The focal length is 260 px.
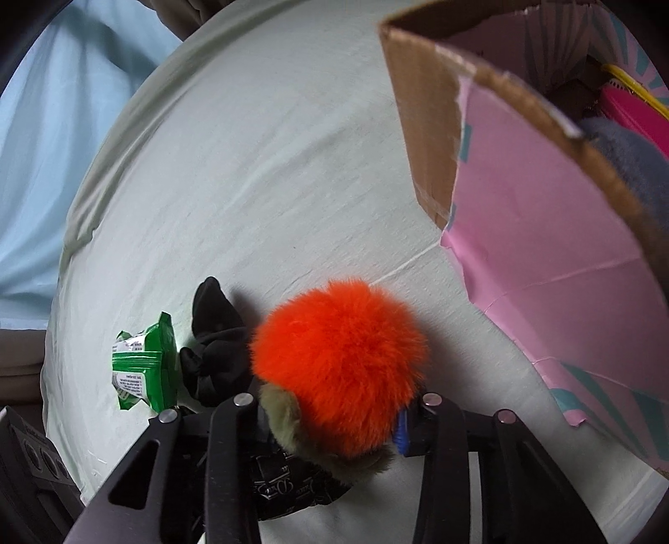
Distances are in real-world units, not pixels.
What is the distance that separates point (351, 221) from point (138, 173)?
29.5 cm

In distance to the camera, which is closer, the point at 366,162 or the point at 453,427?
the point at 453,427

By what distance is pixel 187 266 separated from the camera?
167mm

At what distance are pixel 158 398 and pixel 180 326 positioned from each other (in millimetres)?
58

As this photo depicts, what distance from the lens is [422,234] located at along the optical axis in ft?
0.40

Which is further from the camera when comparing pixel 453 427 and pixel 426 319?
pixel 426 319

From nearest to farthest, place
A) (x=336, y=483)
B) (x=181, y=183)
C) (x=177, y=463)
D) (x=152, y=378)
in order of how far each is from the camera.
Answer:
(x=177, y=463), (x=336, y=483), (x=152, y=378), (x=181, y=183)

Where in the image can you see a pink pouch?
[636,113]

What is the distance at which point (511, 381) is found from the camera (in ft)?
0.33

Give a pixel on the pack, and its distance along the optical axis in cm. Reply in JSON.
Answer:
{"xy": [142, 368], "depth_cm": 12.3}

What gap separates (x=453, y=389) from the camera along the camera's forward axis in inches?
4.25

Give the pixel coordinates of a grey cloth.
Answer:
(631, 163)

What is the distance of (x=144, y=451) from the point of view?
0.05 m

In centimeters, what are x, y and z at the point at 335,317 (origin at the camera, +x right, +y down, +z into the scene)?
(0.0, 1.0, 8.2)

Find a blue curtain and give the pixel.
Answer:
[54, 125]

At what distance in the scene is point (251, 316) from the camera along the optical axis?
14.3 cm

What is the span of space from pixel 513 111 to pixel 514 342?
10.9cm

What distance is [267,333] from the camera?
88 mm

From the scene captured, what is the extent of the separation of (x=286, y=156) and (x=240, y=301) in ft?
0.32

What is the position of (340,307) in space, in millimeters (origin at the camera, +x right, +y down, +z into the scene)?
(2, 7, 84)

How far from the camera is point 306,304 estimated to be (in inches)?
3.45
